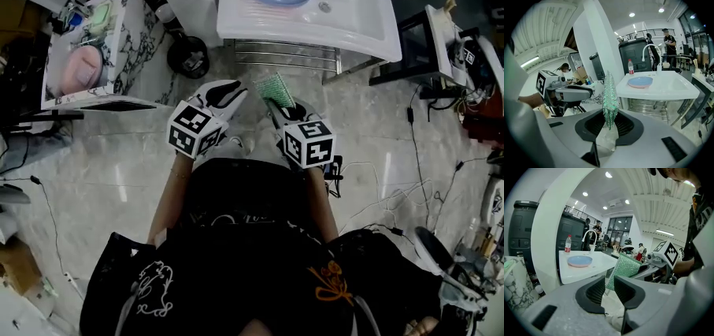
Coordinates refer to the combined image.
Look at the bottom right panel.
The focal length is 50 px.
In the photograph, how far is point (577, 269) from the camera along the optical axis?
1.175 feet

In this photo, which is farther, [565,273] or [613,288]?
[565,273]

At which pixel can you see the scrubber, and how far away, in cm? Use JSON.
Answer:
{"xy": [625, 267], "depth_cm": 15.2}

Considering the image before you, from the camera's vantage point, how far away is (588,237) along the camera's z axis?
1122 millimetres

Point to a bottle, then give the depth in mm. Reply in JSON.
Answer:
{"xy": [567, 244], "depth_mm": 456}

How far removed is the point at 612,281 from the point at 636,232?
5603 millimetres

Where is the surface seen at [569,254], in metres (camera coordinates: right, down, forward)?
(-0.465, 0.030, 0.503)

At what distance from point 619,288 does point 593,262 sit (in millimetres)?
517

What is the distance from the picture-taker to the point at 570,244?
1.577 feet

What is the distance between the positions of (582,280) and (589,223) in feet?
4.234

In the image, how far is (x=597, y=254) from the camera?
0.838 metres

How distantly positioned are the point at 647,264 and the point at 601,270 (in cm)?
37.0

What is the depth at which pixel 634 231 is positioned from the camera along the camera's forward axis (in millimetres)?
4670

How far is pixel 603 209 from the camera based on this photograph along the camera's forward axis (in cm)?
565.5

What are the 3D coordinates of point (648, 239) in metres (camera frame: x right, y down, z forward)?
(3.720, -1.158, 4.012)

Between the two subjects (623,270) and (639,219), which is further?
(639,219)

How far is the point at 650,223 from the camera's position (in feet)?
7.948

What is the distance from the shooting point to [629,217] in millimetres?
5131

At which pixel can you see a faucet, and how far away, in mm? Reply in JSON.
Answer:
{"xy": [592, 248], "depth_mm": 746}

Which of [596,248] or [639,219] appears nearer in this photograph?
[596,248]

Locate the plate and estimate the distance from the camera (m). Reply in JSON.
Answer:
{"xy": [579, 261], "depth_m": 0.504}
